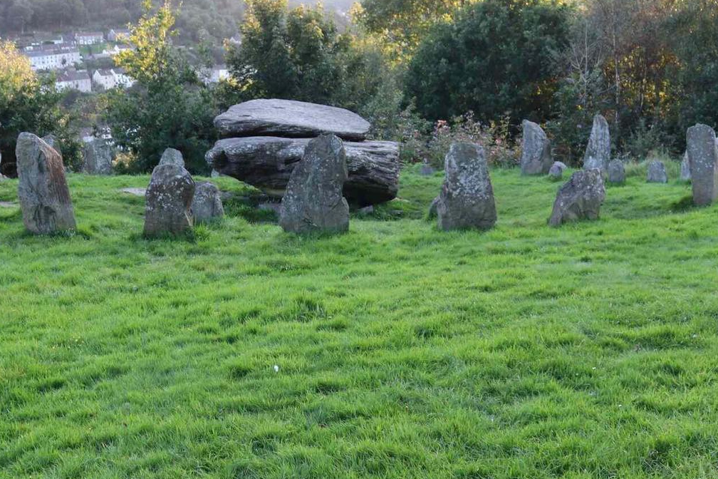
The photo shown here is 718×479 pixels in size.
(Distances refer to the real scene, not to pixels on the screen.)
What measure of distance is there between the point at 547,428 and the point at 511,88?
3115 centimetres

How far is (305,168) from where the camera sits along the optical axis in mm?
14146

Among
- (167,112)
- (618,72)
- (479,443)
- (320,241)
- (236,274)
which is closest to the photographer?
(479,443)

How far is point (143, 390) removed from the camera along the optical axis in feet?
22.1

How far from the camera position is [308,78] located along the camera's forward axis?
97.3ft

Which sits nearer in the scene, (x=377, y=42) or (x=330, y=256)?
(x=330, y=256)

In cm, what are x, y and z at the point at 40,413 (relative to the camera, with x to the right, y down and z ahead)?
(-277, 151, 629)

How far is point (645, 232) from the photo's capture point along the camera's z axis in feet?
47.3

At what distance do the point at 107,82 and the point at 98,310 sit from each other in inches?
2148

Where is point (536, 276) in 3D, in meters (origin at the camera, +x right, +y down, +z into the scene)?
(2.41, 0.53, 10.90)

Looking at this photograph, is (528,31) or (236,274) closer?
(236,274)

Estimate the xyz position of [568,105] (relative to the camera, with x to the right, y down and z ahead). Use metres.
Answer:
(8.20, -5.21, 32.55)

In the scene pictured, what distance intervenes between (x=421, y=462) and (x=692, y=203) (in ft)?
46.3

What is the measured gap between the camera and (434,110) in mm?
36182

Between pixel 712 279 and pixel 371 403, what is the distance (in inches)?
242

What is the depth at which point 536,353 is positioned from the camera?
290 inches

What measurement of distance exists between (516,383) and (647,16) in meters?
31.5

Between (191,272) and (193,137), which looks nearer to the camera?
(191,272)

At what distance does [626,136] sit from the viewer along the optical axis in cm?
3309

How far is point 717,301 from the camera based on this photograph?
358 inches

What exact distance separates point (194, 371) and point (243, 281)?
12.3 feet

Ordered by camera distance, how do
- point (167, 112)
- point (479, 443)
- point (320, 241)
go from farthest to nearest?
point (167, 112)
point (320, 241)
point (479, 443)

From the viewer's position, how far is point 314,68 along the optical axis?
29.7 m
